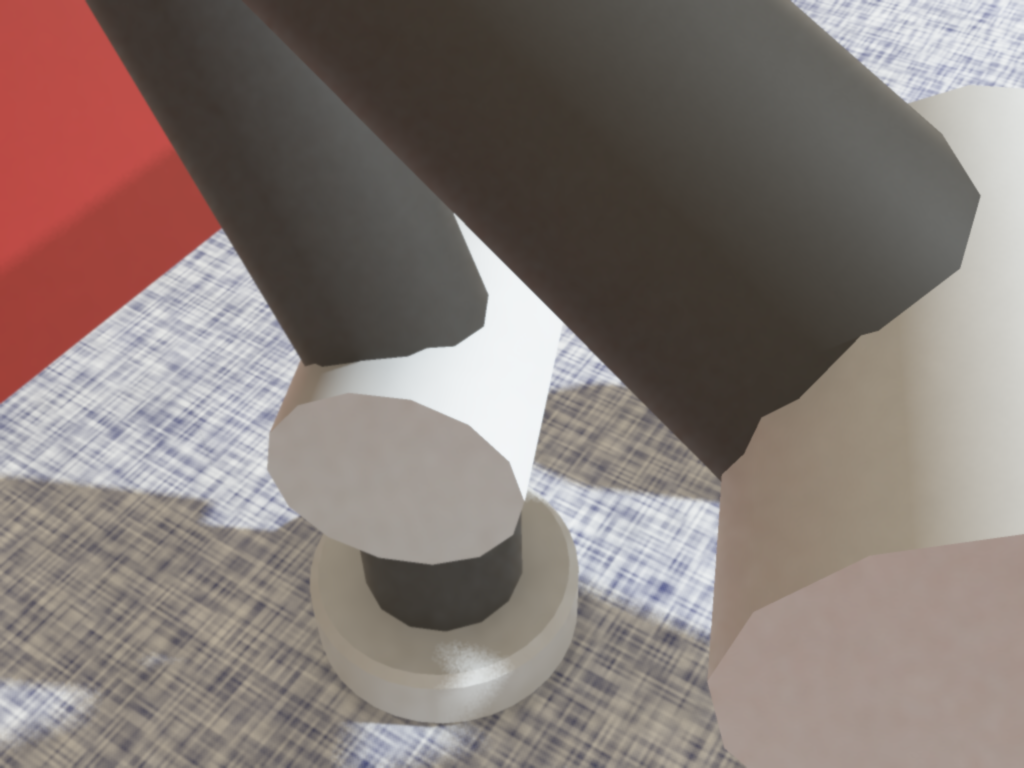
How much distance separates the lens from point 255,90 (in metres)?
0.30

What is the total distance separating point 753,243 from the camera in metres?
0.17

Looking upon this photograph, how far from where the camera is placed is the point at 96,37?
80.76 inches

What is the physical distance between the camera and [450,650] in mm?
468

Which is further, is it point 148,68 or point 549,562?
point 549,562

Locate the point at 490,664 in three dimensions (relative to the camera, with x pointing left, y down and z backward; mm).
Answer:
(8, 110, -463)

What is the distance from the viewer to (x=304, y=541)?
21.62 inches

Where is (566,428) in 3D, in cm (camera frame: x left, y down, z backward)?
(-2.7, 2.2, -59.5)

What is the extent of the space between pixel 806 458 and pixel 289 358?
1.630 ft

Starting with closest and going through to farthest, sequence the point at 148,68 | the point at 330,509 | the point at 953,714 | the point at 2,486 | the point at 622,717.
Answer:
the point at 953,714
the point at 148,68
the point at 330,509
the point at 622,717
the point at 2,486

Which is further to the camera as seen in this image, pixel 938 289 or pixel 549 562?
pixel 549 562

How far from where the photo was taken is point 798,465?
164mm

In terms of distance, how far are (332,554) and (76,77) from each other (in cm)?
170.0

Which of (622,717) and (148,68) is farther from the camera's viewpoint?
(622,717)

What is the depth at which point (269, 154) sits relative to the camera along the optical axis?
0.32 m

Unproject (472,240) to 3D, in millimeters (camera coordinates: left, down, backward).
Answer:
(14, -50, -409)

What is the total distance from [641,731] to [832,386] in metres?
0.34

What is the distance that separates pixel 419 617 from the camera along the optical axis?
18.48 inches

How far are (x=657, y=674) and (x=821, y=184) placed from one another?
0.36 meters

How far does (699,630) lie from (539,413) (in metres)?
0.16

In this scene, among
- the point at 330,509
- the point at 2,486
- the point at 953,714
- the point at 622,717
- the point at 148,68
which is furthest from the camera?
the point at 2,486

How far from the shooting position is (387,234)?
34.3cm
